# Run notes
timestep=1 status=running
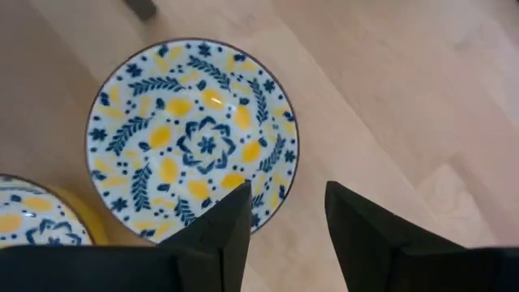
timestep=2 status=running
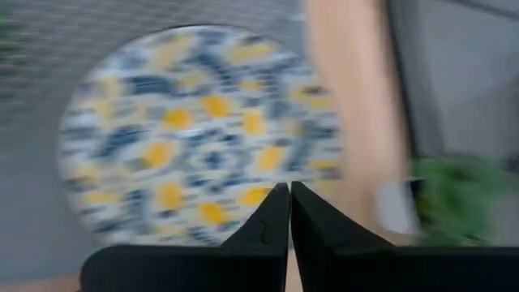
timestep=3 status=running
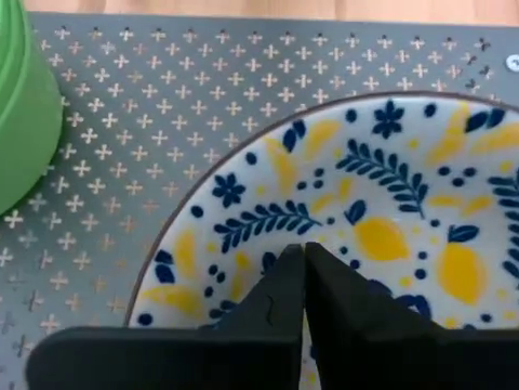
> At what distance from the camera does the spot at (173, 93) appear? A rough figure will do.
0.17 m
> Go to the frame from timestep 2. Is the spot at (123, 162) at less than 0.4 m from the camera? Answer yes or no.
yes
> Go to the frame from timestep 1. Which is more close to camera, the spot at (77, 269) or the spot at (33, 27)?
the spot at (77, 269)
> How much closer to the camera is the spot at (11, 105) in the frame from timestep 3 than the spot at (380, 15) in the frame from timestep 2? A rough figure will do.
0.36 m
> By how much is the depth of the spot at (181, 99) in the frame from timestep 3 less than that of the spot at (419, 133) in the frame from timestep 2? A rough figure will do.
0.25 m
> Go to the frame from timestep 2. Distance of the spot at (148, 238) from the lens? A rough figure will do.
0.17 m
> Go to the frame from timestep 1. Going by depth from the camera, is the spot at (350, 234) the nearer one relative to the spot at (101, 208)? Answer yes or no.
yes
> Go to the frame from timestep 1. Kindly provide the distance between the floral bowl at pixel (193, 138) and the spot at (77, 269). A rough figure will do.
0.16 m
